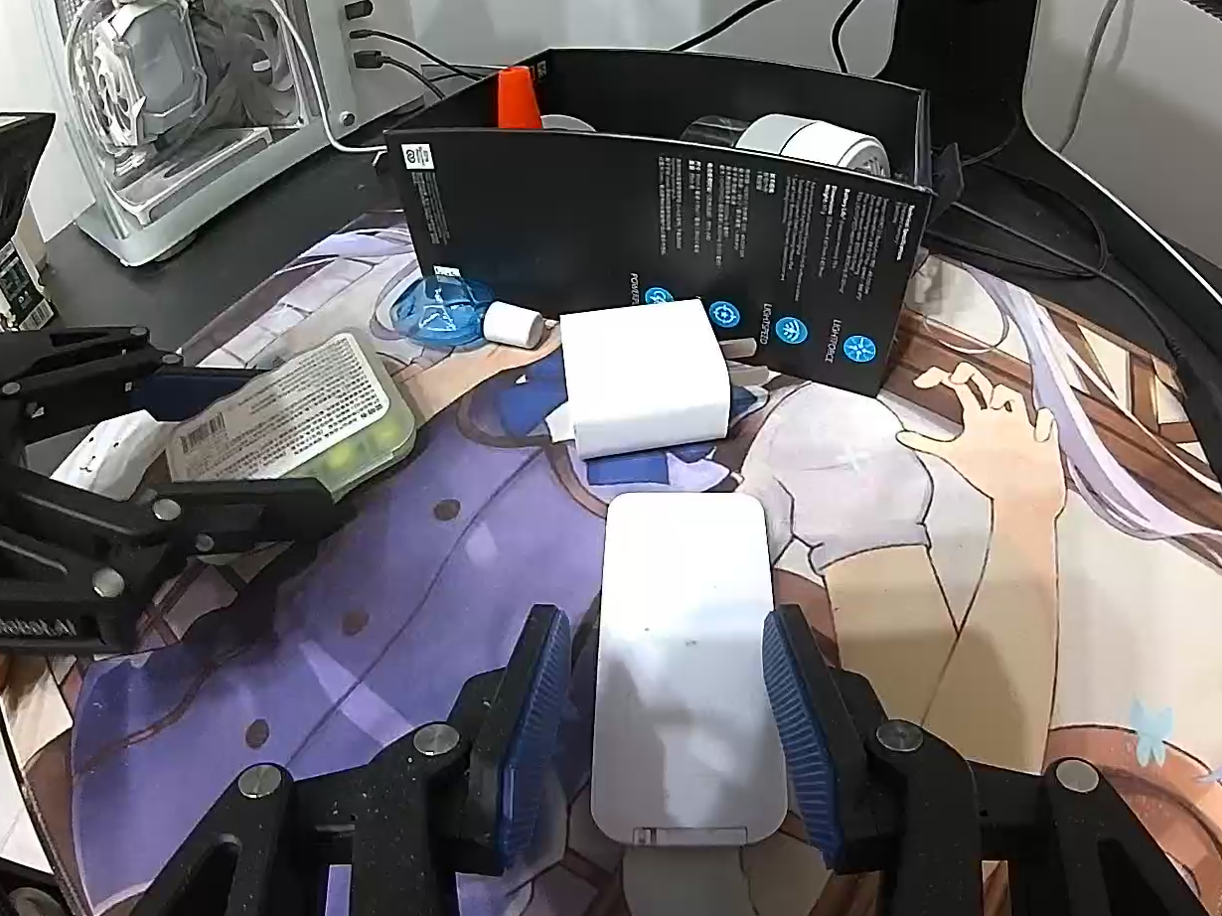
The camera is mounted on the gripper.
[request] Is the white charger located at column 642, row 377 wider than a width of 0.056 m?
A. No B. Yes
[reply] A.
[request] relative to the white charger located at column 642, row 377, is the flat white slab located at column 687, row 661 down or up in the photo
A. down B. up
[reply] A.
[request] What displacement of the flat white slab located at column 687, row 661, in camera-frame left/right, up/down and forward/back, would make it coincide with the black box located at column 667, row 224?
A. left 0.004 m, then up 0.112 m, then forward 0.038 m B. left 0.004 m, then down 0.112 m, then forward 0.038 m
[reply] A.
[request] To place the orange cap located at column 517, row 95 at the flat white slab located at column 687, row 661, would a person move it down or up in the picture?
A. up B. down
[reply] B.
